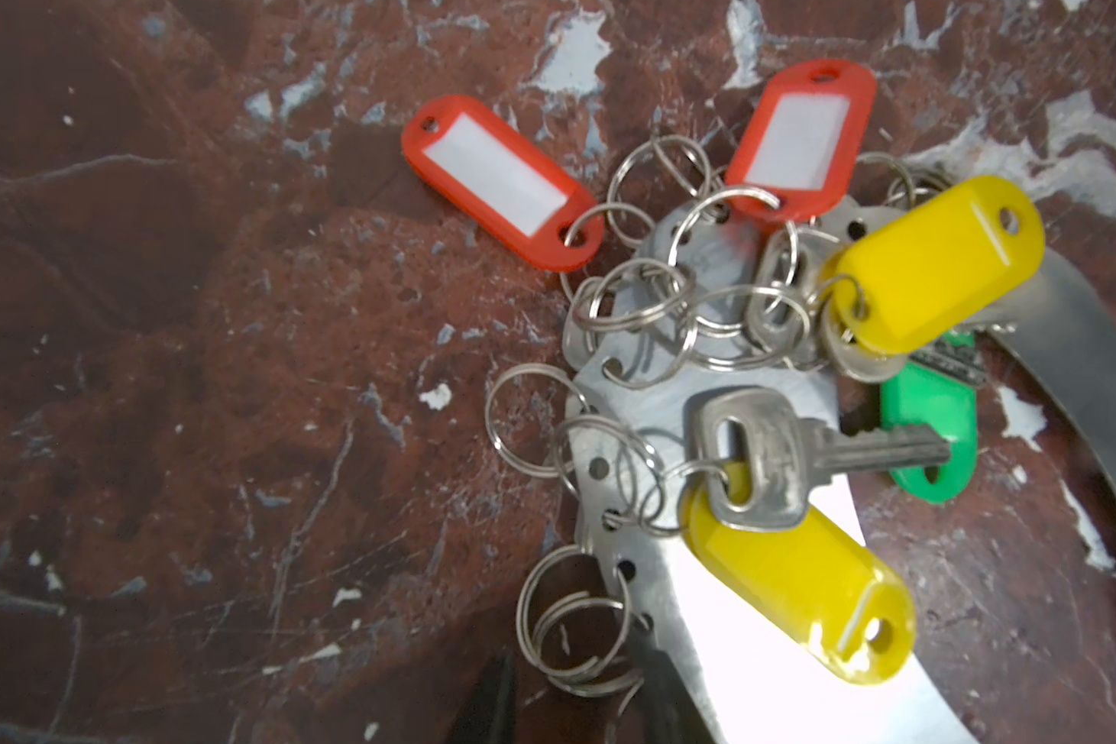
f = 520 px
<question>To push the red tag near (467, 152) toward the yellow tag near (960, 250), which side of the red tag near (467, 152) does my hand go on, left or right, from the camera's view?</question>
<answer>left</answer>
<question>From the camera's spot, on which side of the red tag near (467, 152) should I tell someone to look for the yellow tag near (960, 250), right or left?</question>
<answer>right</answer>
